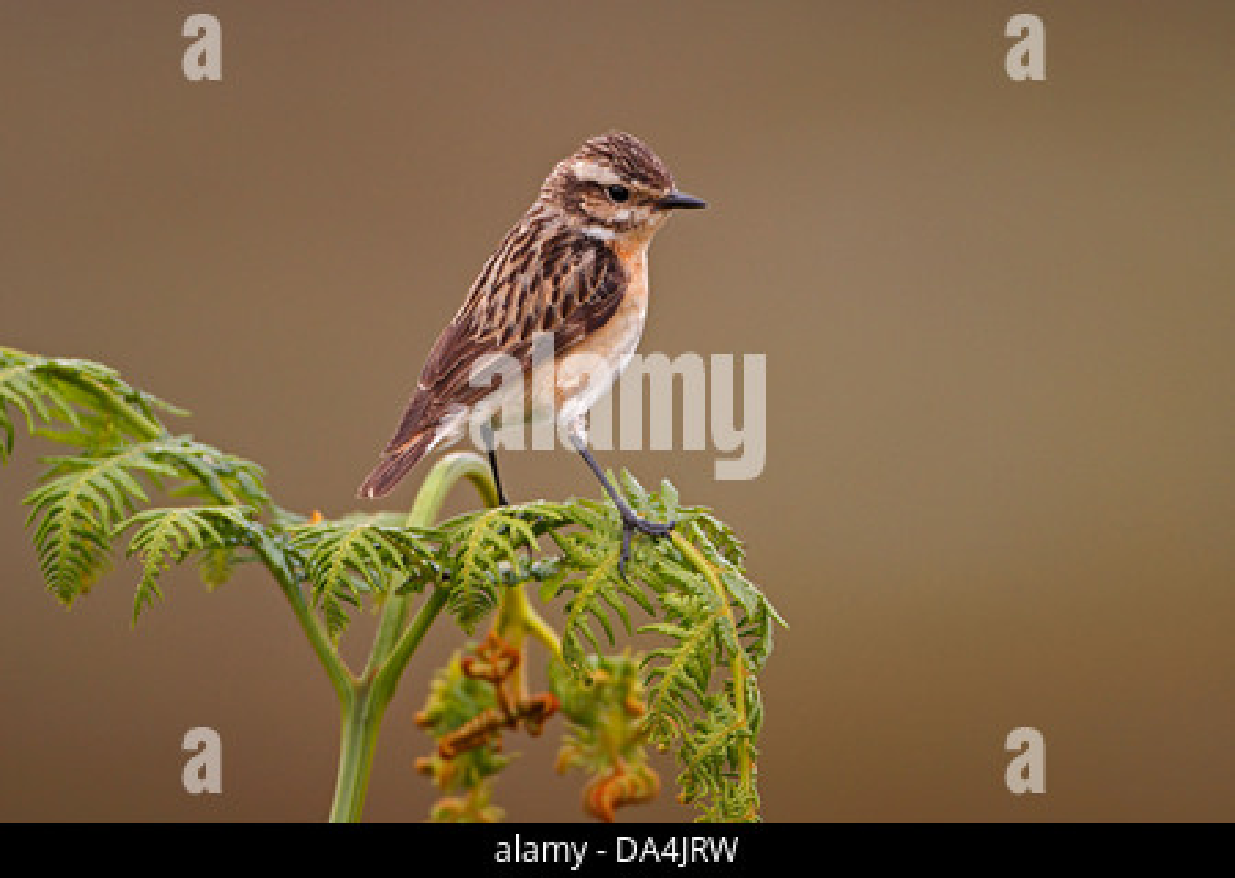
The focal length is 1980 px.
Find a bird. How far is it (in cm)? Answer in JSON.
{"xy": [539, 308], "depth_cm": 49.4}
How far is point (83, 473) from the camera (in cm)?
36.3
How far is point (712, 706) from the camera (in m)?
0.365
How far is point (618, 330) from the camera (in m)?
0.508
